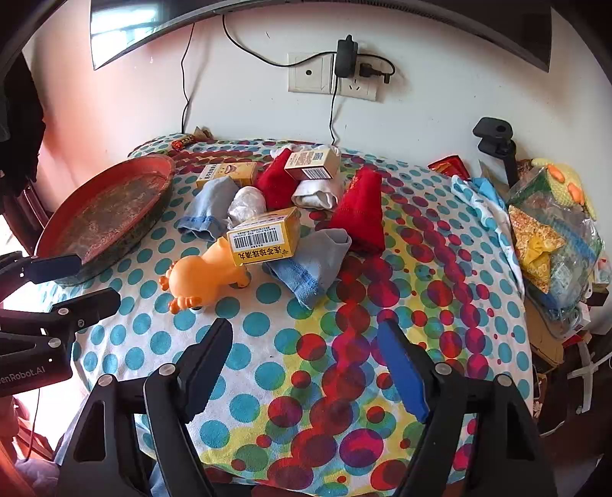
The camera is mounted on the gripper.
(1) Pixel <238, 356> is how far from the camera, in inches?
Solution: roughly 7.1 inches
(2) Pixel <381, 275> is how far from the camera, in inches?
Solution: roughly 9.5 inches
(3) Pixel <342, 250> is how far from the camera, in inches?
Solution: roughly 8.1 inches
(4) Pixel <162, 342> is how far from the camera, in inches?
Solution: roughly 7.2 inches
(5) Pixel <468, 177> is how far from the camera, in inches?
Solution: roughly 15.3 inches
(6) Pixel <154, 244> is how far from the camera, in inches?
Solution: roughly 10.4 inches
